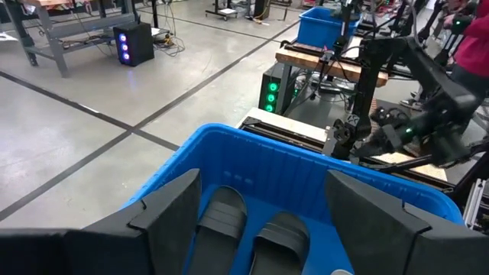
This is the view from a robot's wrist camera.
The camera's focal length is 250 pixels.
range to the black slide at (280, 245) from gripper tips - 15.8 inches.
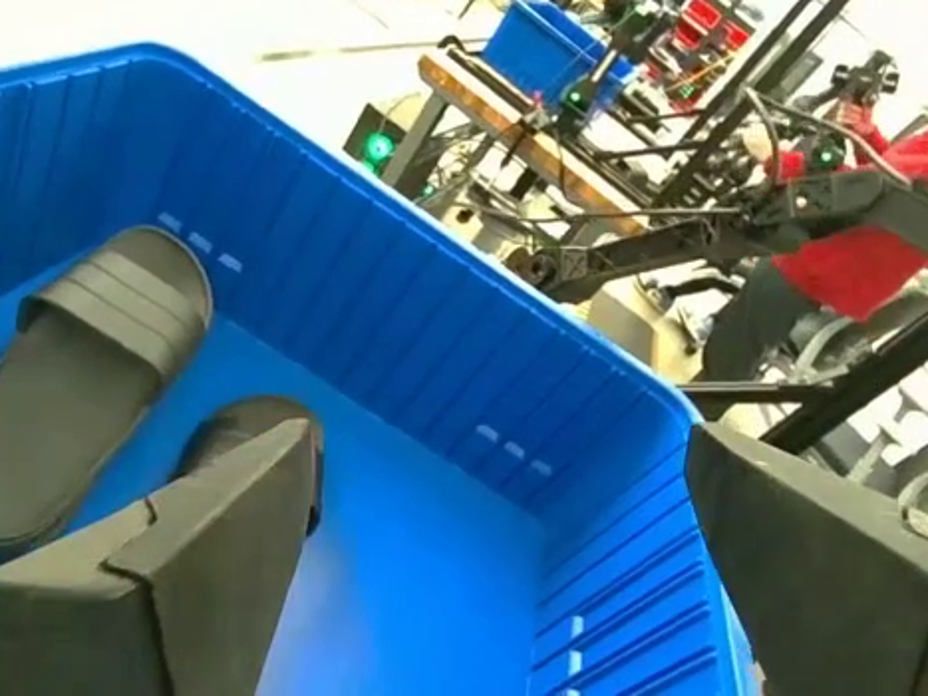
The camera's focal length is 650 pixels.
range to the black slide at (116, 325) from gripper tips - 13.7 inches.
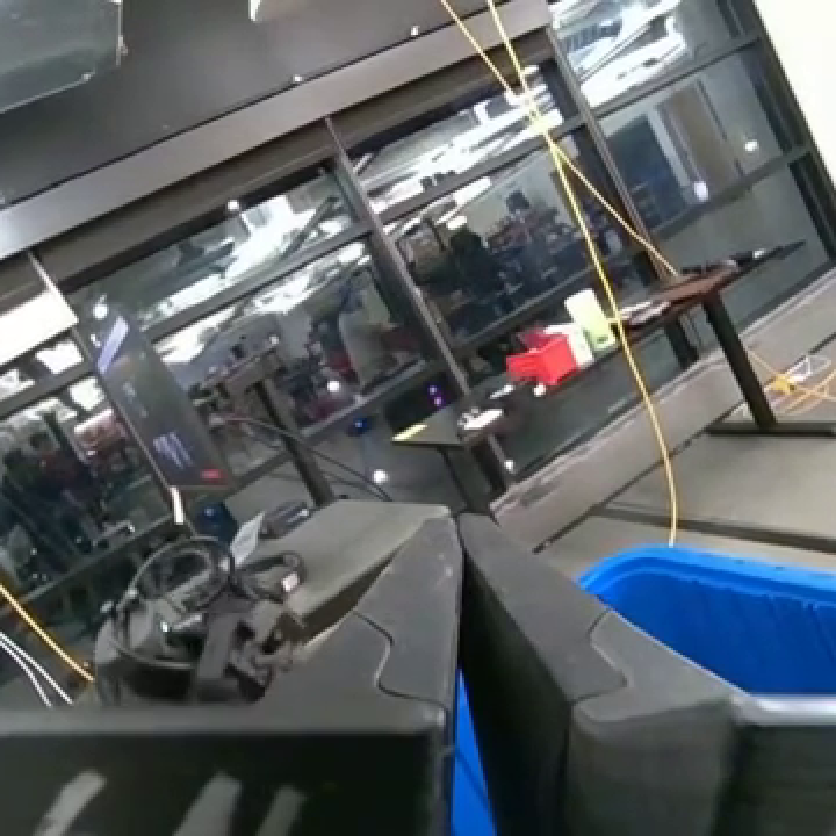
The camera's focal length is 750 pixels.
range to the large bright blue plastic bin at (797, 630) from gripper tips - 16.6 inches.
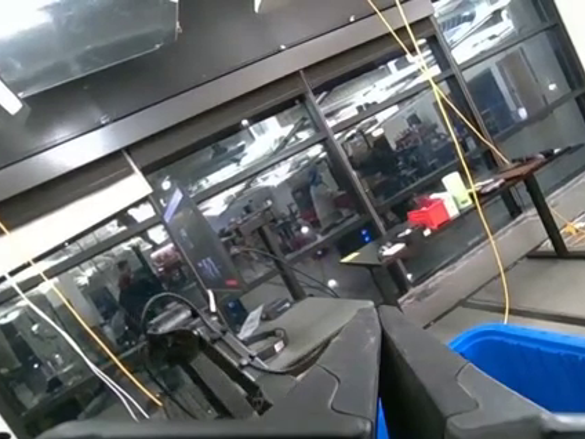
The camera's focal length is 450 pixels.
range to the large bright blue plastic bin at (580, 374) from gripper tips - 16.6 inches.
